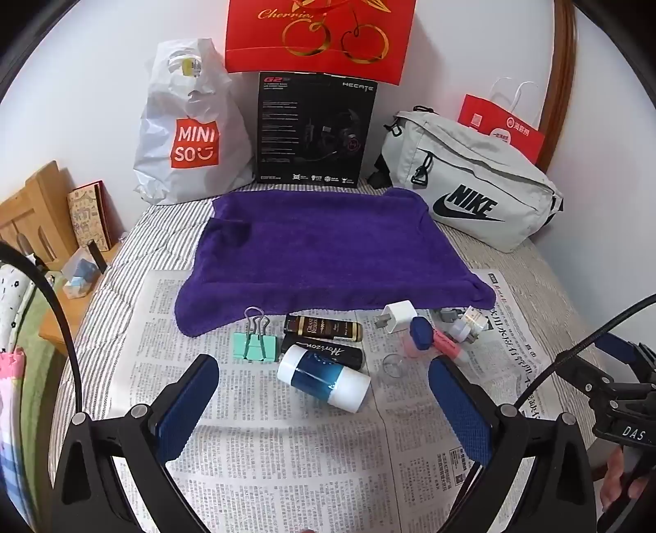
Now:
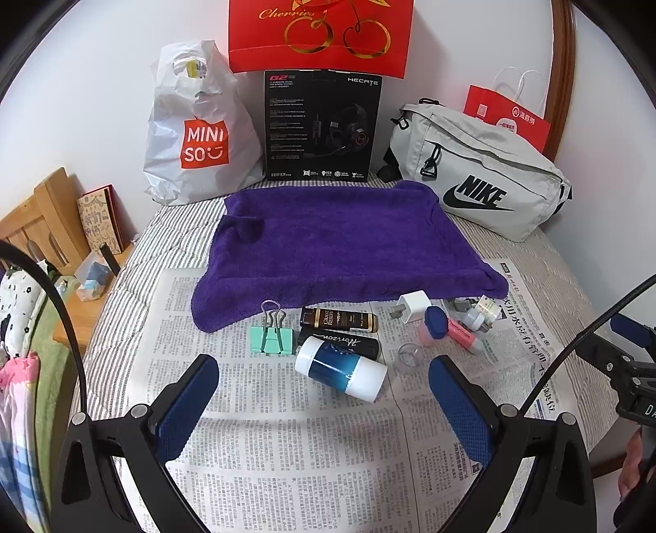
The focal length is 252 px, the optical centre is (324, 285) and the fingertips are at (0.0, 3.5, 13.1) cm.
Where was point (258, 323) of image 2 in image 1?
[242, 329]
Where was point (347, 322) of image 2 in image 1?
[331, 331]
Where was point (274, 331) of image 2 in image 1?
[257, 338]
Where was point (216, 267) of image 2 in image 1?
[201, 271]
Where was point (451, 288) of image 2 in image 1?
[438, 299]
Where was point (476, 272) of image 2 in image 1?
[464, 283]
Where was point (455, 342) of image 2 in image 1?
[440, 352]
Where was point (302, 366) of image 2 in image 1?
[285, 374]
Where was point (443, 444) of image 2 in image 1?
[426, 455]
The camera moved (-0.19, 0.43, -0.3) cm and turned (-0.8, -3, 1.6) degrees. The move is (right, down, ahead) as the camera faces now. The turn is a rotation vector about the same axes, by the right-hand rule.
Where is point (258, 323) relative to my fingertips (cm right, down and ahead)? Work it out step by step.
Same point in image 1: (242, 329)
Lens distortion: small
Corrected for the turn = (242, 329) rotated by (0.8, 3, -1.6) degrees = (258, 327)
Disparity in y = 327 - 323 = 4 px, too small to triangulate
Depth by eye: about 26.3 cm
Right of the camera: about -7.0 cm
Down from the camera: about 4.1 cm
Offset = (right, down, depth) - fingertips = (-7.0, 4.1, 26.3) - (0.0, 3.5, 13.1) = (-7.0, 0.6, 13.2) cm
Between the fingers? no
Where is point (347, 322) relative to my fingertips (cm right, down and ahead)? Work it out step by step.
Same point in image 1: (331, 331)
Lens distortion: small
Corrected for the turn = (331, 331) rotated by (0.8, 3, -1.6) degrees = (345, 327)
Disparity in y = 327 - 322 = 5 px, too small to triangulate
Depth by eye: about 25.8 cm
Right of the camera = (x - centre x) * depth / focal length = (347 - 324) * 25.8 / 252 = 2.4 cm
Down from the camera = (y - centre y) * depth / focal length = (322 - 285) * 25.8 / 252 = 3.8 cm
Offset = (right, down, depth) - fingertips = (2.4, 3.8, 25.8) - (0.0, 3.5, 13.1) = (2.4, 0.3, 12.7) cm
Between the fingers? no
